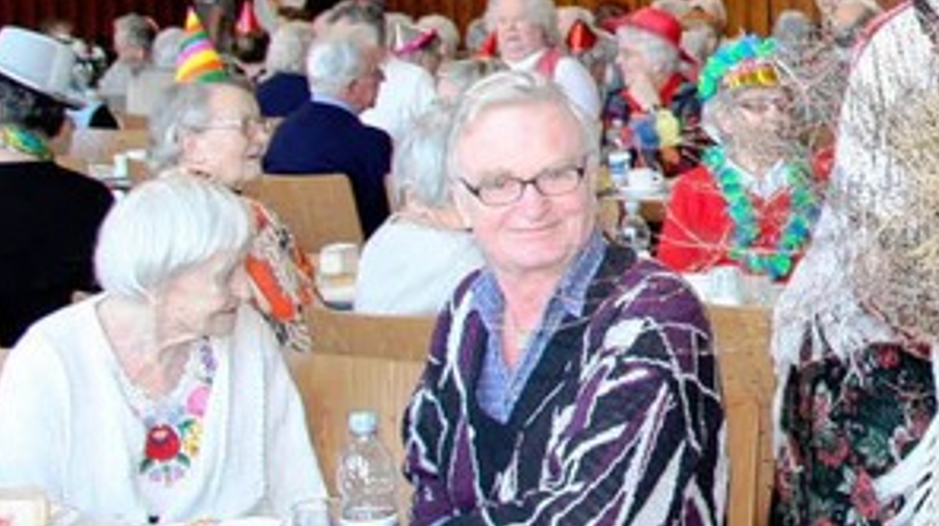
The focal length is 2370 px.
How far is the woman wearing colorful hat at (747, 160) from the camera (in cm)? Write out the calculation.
Edges: (765, 37), (702, 274)
Actual span ≈ 37.8 cm
Apparent span = √((765 − 702)² + (274 − 37)²) = 245 px
Depth = focal length × actual span ÷ apparent span = 2370 × 37.8 ÷ 245 = 365.7 cm
